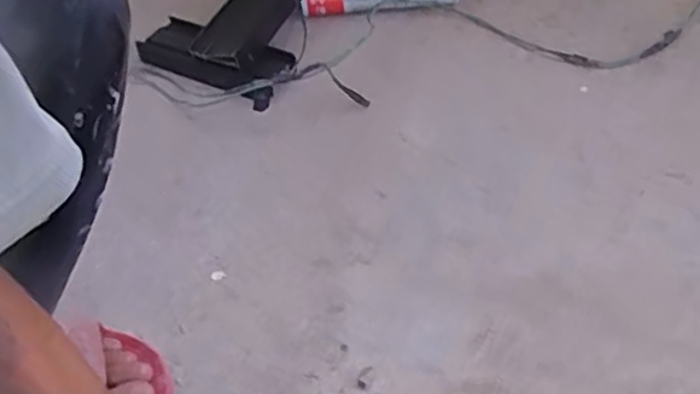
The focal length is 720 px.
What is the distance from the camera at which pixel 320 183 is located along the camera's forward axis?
765 millimetres

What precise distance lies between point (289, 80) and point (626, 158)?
0.383 metres

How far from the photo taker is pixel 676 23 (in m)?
0.930

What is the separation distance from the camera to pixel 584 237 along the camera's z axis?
69.5cm

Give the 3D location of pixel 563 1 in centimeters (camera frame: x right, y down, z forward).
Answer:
(29.9, -27.3, 100.1)

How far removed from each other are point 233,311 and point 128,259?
0.415 ft

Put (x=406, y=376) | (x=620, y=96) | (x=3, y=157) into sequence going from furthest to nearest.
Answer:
(x=620, y=96) → (x=406, y=376) → (x=3, y=157)

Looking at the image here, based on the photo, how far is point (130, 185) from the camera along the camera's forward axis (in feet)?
2.566

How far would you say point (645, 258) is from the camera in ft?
2.217

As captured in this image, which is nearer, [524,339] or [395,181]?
[524,339]

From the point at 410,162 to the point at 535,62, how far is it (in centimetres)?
24.6

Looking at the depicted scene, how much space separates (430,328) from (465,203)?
15.8cm

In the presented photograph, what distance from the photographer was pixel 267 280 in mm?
678

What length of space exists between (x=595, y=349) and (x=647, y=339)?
47mm

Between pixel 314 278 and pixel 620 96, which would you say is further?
pixel 620 96

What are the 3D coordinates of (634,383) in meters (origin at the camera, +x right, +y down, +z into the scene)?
(0.229, 0.150, 0.579)

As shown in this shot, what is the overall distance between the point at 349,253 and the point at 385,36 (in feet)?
1.174

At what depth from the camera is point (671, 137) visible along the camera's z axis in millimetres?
791

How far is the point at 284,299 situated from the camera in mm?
662

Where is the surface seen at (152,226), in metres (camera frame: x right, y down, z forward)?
(-0.203, 0.030, 0.747)

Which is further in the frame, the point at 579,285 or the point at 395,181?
the point at 395,181

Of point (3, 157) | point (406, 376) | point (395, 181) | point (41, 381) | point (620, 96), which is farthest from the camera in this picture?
point (620, 96)

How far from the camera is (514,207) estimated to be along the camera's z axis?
723mm
